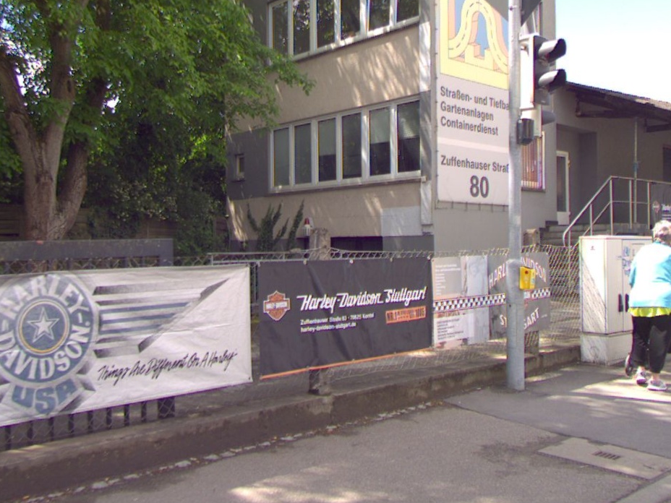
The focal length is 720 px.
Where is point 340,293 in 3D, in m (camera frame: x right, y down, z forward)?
(0.03, 0.32, 5.66)

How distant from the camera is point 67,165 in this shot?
1372 cm

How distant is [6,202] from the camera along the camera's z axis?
14160 mm

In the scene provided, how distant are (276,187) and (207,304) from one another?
14.3 metres

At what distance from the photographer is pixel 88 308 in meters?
4.18

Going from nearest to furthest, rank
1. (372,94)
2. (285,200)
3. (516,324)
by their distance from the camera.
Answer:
1. (516,324)
2. (372,94)
3. (285,200)

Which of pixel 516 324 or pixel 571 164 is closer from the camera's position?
pixel 516 324

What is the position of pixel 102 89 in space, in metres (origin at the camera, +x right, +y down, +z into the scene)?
(-4.90, -3.27, 14.60)

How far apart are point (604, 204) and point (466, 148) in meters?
6.35

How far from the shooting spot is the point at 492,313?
23.3 ft

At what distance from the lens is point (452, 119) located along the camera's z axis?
15536 millimetres

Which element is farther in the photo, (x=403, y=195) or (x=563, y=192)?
(x=563, y=192)

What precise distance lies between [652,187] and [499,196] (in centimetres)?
430

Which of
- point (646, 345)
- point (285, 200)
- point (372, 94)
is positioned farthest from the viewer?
point (285, 200)

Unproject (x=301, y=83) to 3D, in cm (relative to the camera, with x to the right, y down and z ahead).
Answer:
(-89, -408, 1801)

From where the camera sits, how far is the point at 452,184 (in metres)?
15.5

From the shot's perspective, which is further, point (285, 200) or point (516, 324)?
point (285, 200)

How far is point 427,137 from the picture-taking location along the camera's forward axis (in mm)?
15155

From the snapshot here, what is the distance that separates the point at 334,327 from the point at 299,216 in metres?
12.6

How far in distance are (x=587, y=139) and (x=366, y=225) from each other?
771 centimetres

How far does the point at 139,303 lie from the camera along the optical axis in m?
4.41

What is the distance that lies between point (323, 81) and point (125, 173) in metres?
5.48

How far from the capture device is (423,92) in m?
15.2
